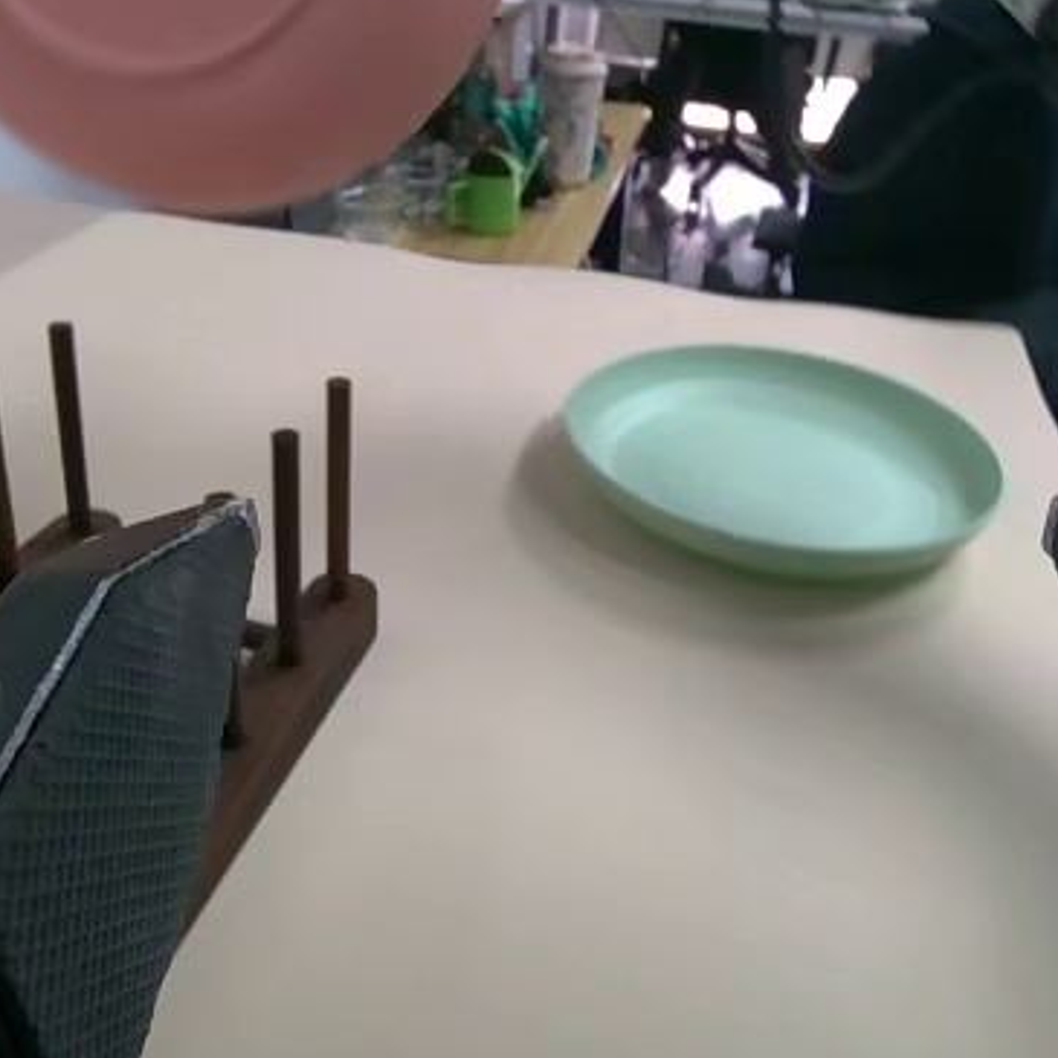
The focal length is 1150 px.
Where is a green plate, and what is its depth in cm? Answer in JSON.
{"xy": [795, 465], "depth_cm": 52.1}
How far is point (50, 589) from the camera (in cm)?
7.6
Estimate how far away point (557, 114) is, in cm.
127.2
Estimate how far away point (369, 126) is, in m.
0.278
